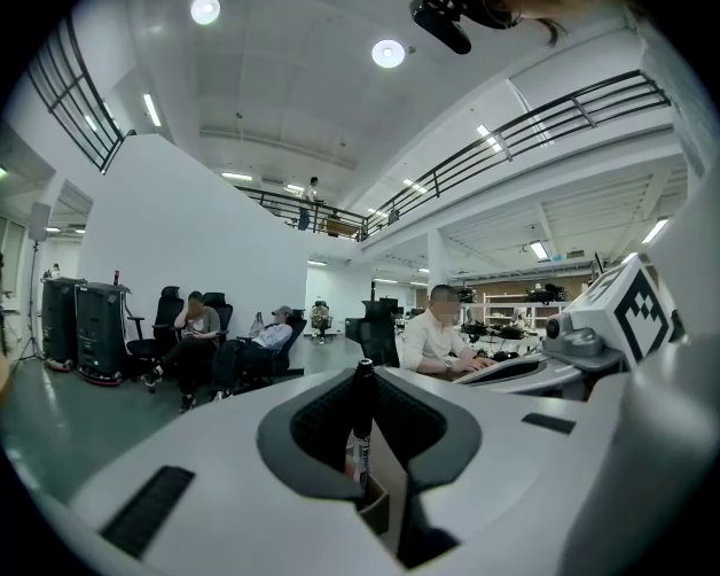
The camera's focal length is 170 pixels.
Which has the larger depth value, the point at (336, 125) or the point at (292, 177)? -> point at (292, 177)
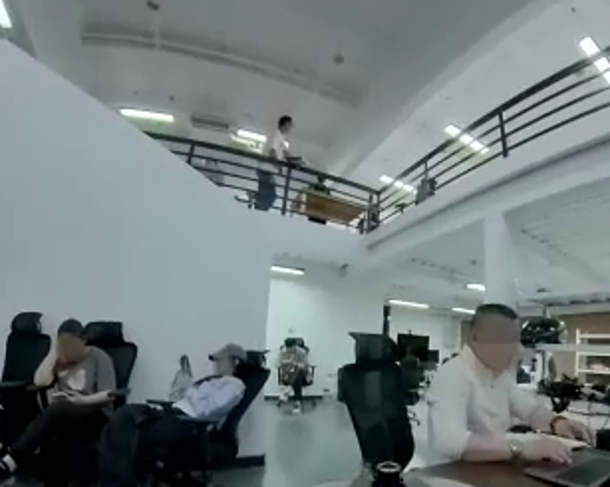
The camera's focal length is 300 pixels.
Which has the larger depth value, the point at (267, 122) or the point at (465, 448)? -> point at (267, 122)
